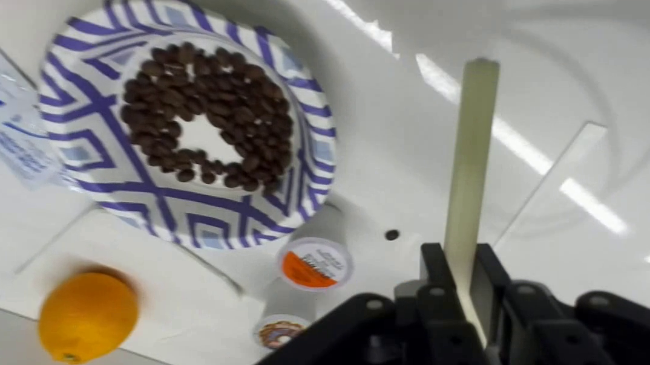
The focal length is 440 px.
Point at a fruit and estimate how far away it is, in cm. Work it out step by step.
Location: (88, 316)
Edge pixels: (60, 284), (113, 349)
Size in the image = sqrt((113 - 60)^2 + (349 - 284)^2) = 84 px
Physical size: about 6.1 cm
Depth = focal length * physical size / size in the image = 440 * 6.1 / 84 = 32.0 cm
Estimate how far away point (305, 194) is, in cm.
26.2
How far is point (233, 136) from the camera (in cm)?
26.7
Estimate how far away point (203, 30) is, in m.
0.215
